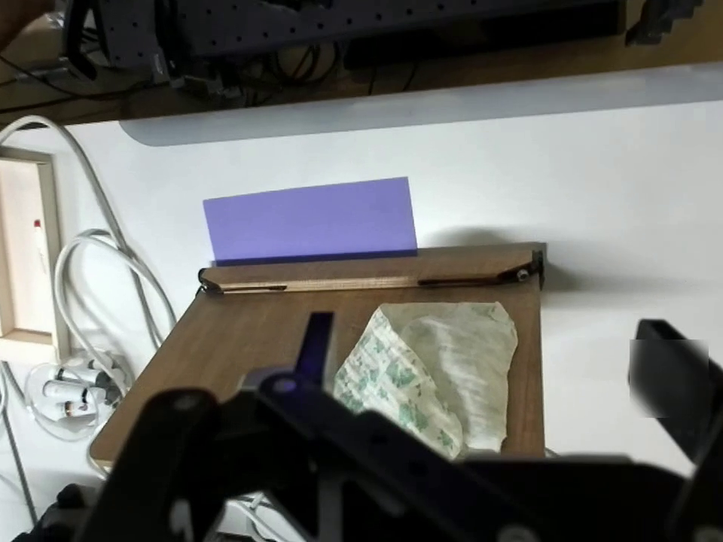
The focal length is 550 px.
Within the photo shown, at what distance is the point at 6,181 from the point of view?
2.476ft

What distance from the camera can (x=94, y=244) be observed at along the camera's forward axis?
0.734m

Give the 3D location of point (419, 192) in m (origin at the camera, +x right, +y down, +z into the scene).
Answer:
(0.064, -0.086, 0.600)

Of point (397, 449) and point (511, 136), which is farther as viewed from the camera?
point (511, 136)

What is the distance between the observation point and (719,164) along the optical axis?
20.06 inches

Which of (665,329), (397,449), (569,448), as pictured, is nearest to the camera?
(397,449)

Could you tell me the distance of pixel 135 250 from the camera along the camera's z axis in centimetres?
72.8

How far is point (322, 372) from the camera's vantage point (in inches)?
5.00

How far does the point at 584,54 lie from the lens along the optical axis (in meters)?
1.135

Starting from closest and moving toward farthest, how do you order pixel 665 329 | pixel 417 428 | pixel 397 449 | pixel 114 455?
pixel 397 449 → pixel 665 329 → pixel 417 428 → pixel 114 455

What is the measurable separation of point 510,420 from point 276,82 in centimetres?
103.8

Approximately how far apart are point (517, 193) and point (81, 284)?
585 mm

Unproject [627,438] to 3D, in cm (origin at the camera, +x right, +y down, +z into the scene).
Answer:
(30.0, 18.9, 61.1)

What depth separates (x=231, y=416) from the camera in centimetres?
11.3

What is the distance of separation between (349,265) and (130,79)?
1.220ft

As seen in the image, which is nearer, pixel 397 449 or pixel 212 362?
pixel 397 449

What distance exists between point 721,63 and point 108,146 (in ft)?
2.212

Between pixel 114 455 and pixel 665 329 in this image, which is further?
pixel 114 455

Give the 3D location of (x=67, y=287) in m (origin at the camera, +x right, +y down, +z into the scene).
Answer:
(-0.403, 0.023, 0.776)

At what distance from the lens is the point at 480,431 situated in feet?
1.325

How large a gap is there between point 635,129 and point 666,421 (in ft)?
1.513

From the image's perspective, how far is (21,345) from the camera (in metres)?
0.801

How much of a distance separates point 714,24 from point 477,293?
91.4 cm
